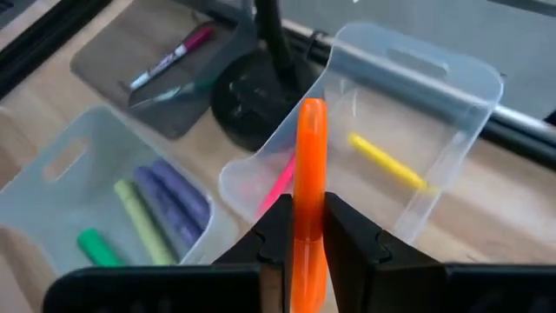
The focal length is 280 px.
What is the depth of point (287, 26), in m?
0.360
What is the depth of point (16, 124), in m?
0.418
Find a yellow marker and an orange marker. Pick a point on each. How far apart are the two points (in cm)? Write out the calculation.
Yellow marker: pixel (385, 163), depth ≈ 26.5 cm
Orange marker: pixel (310, 165), depth ≈ 9.7 cm
Gap in the image plane ≈ 8.8 cm
Depth gap = 26.5 - 9.7 = 16.8 cm
Total distance = √(gap in the image plane² + depth gap²) = √(8.8² + 16.8²) = 19.0 cm
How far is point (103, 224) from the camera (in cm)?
30.8
